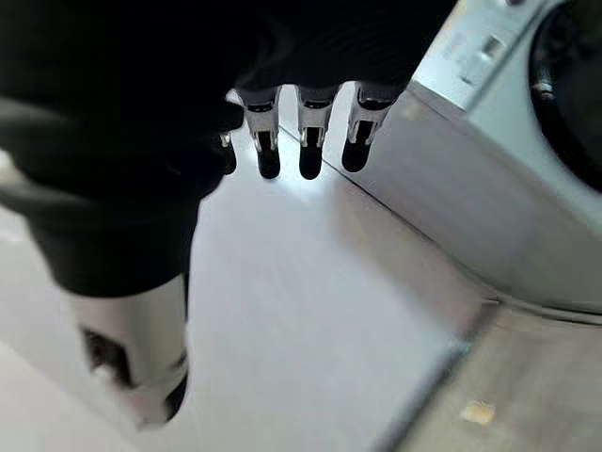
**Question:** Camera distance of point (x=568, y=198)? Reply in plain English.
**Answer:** It's roughly 41.9 cm from the lens.

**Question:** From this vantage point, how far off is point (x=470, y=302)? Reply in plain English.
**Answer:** Estimated at 87.8 cm.

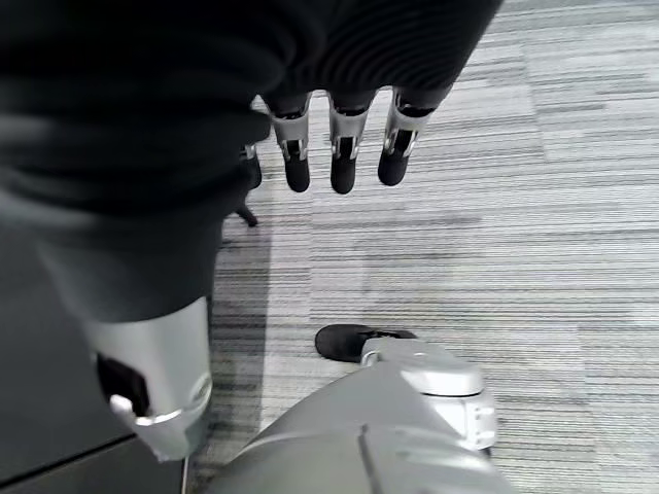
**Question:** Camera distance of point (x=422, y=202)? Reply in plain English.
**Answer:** It's roughly 61.2 cm from the lens.

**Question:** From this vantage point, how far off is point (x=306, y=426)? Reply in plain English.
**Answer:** Estimated at 14.6 cm.

